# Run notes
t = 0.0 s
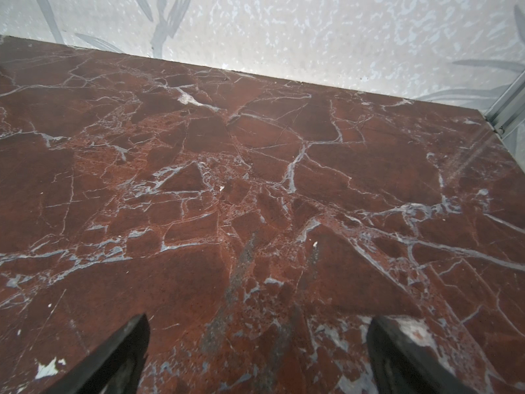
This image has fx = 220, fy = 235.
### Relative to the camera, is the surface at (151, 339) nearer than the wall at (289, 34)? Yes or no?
yes

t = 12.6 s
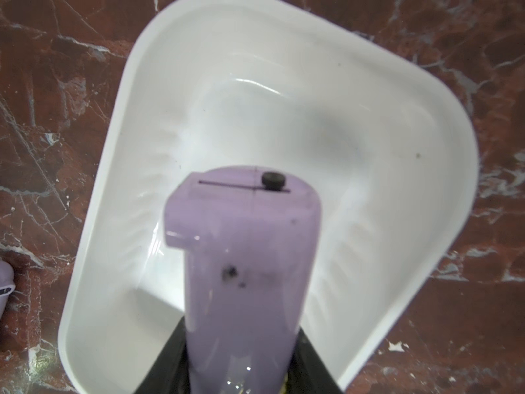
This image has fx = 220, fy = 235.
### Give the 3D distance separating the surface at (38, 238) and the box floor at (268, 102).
23.8 centimetres

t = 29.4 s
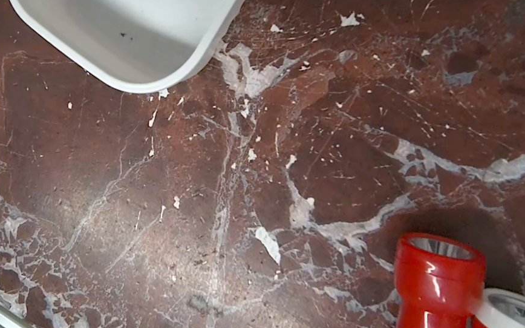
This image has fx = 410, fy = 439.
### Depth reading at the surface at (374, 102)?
29.7 centimetres

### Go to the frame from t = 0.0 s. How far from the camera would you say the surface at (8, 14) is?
41.0 centimetres

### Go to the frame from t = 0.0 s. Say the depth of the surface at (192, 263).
17.6 centimetres

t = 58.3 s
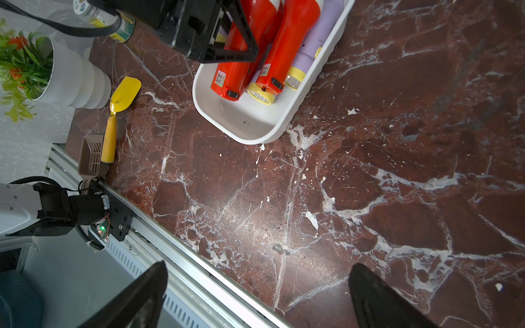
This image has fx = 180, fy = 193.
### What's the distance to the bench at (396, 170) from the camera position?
24.3 centimetres

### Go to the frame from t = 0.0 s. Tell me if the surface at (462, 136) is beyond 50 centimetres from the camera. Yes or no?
no

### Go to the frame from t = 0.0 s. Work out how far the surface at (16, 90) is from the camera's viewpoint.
29.6 centimetres

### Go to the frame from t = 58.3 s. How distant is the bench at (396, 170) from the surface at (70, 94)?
63.2 centimetres

